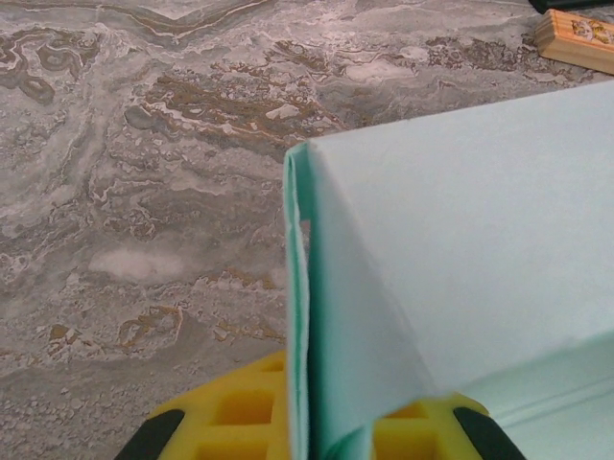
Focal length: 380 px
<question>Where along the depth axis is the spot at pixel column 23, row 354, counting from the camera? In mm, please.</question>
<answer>The camera is 124 mm from the spot at pixel column 23, row 354.</answer>
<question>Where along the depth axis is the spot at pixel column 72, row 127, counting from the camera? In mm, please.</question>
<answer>The camera is 163 mm from the spot at pixel column 72, row 127.</answer>
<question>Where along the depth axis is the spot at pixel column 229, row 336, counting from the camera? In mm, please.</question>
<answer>The camera is 136 mm from the spot at pixel column 229, row 336.</answer>
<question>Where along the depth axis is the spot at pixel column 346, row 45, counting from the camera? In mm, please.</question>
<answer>The camera is 213 mm from the spot at pixel column 346, row 45.</answer>
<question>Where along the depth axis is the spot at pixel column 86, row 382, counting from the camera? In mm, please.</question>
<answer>The camera is 123 mm from the spot at pixel column 86, row 382.</answer>
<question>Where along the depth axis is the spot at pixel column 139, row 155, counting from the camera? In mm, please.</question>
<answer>The camera is 162 mm from the spot at pixel column 139, row 155.</answer>
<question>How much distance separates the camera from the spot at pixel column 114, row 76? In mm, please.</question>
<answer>Approximately 179 mm.</answer>
